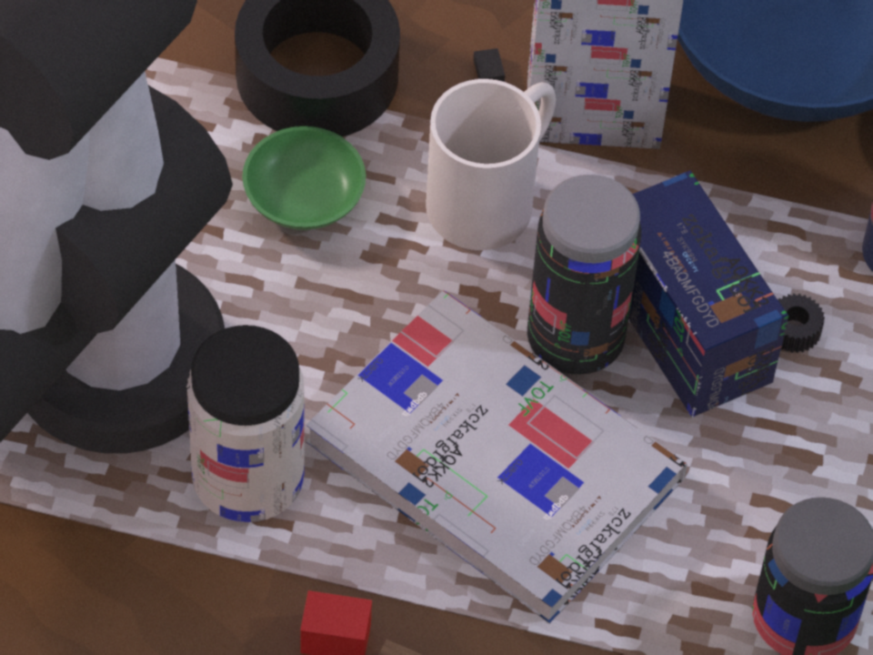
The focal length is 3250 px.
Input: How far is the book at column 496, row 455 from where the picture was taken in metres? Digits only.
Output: 2.09
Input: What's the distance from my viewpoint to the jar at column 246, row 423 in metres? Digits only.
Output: 1.98
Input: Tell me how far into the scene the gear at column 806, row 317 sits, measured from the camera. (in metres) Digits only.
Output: 2.17
